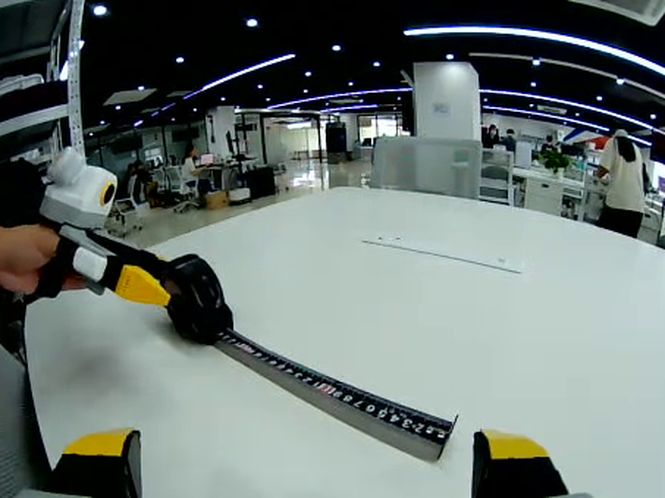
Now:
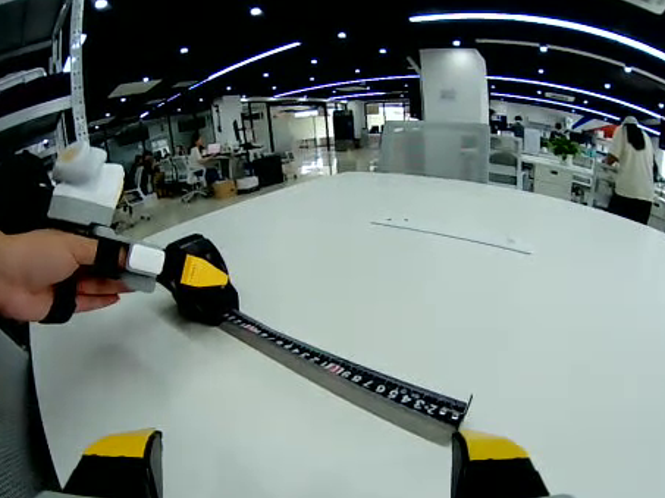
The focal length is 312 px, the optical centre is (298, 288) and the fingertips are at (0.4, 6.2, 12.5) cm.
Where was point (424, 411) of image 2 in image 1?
[412, 430]
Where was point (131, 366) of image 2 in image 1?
[128, 380]
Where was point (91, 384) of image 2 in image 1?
[90, 397]
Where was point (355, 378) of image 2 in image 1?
[346, 398]
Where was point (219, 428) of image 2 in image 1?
[214, 443]
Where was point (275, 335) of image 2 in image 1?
[268, 355]
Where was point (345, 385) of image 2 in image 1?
[337, 405]
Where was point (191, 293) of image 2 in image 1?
[187, 311]
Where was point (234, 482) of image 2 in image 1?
[228, 495]
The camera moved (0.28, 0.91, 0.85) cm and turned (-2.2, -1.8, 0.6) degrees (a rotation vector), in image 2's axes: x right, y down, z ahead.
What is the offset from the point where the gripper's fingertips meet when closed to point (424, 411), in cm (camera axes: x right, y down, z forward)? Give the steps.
In image 1: (412, 430)
Lens distortion: too large to triangulate
Depth by eye ≈ 17.7 cm
Right of the camera ≈ 8.1 cm
Down from the camera ≈ 7.9 cm
From the fingertips = (right, down, depth) - fingertips = (8.1, 7.9, 17.7) - (0.4, 6.2, 12.5) = (7.7, 1.7, 5.2) cm
Between the fingers? no
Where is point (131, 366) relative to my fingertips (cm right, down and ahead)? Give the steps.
In image 1: (128, 380)
Lens distortion: too large to triangulate
Depth by eye ≈ 26.4 cm
Right of the camera ≈ -16.1 cm
Down from the camera ≈ 7.5 cm
From the fingertips = (right, down, depth) - fingertips = (-16.1, 7.5, 26.4) - (0.4, 6.2, 12.5) = (-16.5, 1.3, 13.9) cm
Between the fingers? no
